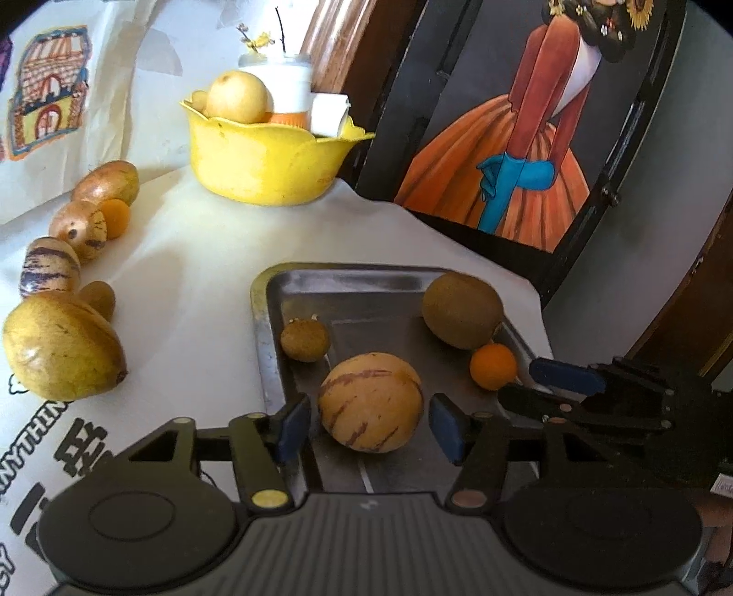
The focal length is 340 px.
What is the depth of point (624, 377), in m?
0.176
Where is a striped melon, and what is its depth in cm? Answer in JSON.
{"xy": [370, 401], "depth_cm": 14.6}
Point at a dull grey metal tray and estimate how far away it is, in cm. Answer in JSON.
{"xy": [266, 321], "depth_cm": 20.3}
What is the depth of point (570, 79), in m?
0.559
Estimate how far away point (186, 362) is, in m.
0.171
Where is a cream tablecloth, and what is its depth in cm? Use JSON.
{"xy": [183, 256], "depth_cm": 23.5}
